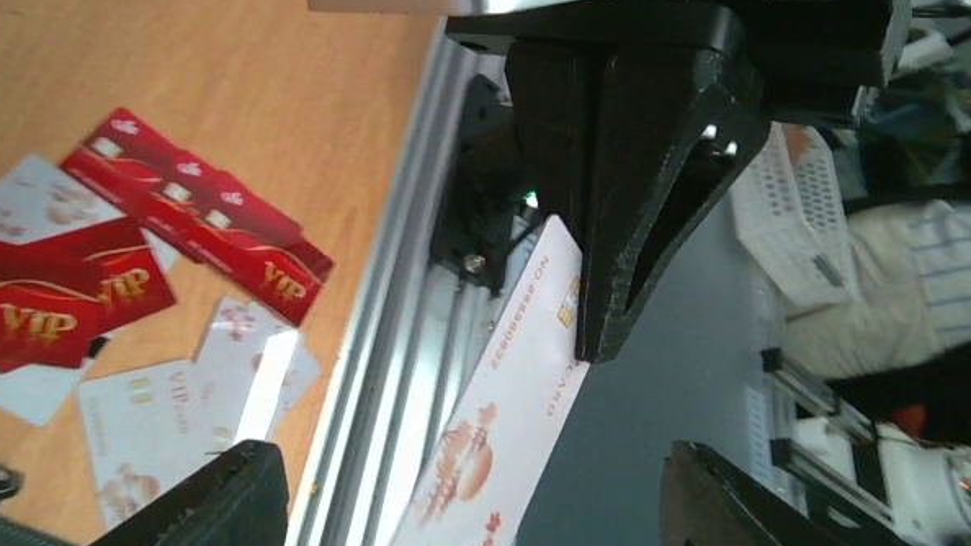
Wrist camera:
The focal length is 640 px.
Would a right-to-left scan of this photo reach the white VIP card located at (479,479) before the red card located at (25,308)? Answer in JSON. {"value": "yes"}
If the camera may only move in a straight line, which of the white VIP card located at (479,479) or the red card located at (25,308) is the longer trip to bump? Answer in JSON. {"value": "the red card"}
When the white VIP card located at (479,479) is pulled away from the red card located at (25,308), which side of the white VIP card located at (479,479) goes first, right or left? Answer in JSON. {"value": "right"}
